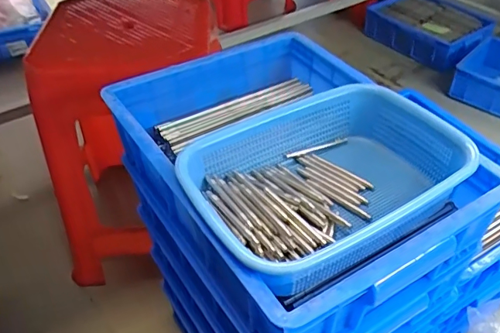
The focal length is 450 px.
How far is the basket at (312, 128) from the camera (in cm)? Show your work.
Endpoints: (218, 238), (430, 112)
True size ≈ 27.3 cm
Apparent size = √((430 − 218)² + (238 − 112)²) = 247 px
Depth = focal length × true size ÷ apparent size = 450 × 27.3 ÷ 247 = 49.7 cm
